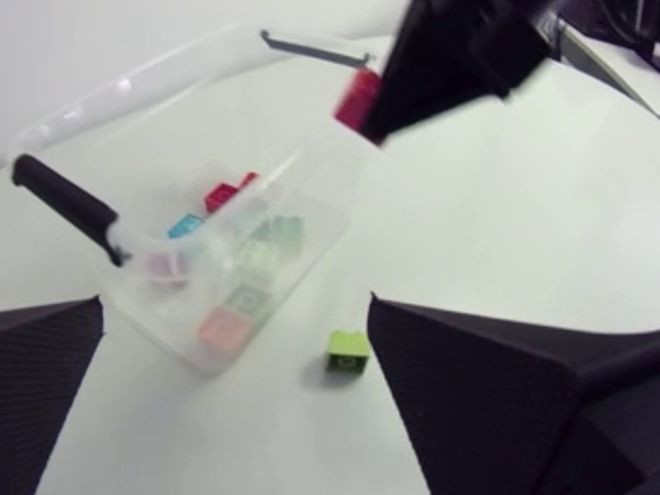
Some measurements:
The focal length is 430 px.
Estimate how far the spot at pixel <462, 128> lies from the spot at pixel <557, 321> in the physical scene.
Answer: ~0.334 m
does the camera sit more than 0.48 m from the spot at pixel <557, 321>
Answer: Nope
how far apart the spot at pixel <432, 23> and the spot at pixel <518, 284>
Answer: ~0.324 m
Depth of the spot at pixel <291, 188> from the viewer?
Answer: ~0.228 m
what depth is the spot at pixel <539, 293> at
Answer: ~0.399 m
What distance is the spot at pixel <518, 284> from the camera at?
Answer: ~0.406 m
